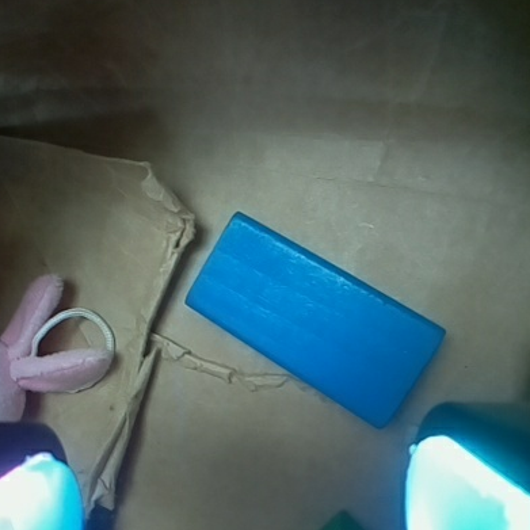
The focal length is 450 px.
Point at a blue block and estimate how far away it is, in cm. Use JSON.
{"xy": [316, 316], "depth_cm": 11.6}
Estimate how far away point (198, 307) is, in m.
0.125
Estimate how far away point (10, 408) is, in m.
0.140
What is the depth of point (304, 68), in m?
0.122
